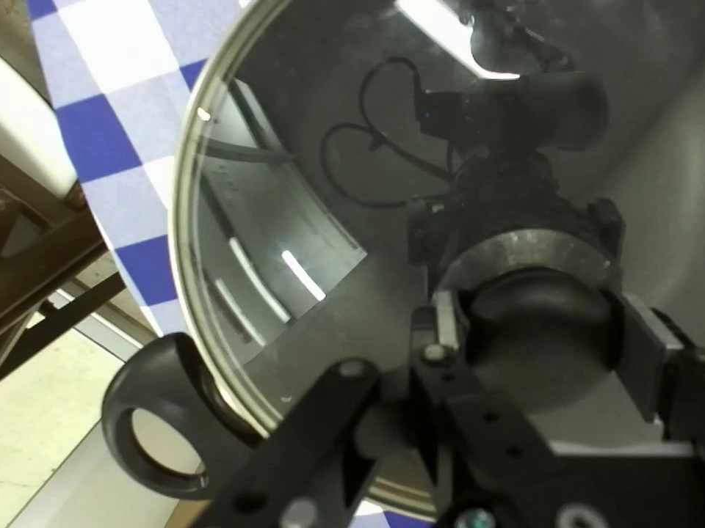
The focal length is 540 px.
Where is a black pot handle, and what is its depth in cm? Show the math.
Pixel: (159, 383)
Opposite edges: (116, 460), (214, 399)
Span in pixels = sqrt((214 - 116)^2 + (460 - 399)^2) = 115 px
True span: about 5.0 cm
Depth = focal length * true span / span in pixels = 540 * 5.0 / 115 = 23.5 cm
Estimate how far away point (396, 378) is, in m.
0.125
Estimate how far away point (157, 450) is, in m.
0.257
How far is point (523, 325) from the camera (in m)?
0.149
